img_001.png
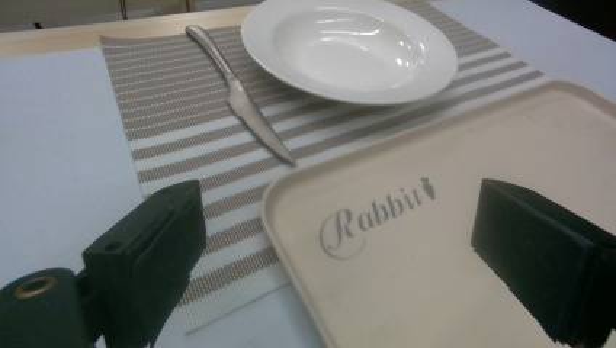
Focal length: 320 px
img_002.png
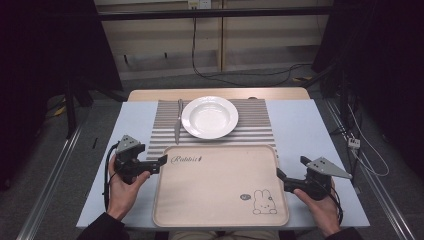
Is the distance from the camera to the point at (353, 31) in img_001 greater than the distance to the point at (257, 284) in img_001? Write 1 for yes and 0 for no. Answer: 1
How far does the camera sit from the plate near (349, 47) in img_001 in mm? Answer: 351
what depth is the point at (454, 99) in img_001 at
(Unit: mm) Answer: 318
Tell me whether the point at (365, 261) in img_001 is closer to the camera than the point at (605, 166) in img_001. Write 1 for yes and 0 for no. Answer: 1
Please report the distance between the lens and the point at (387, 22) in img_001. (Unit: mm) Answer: 358
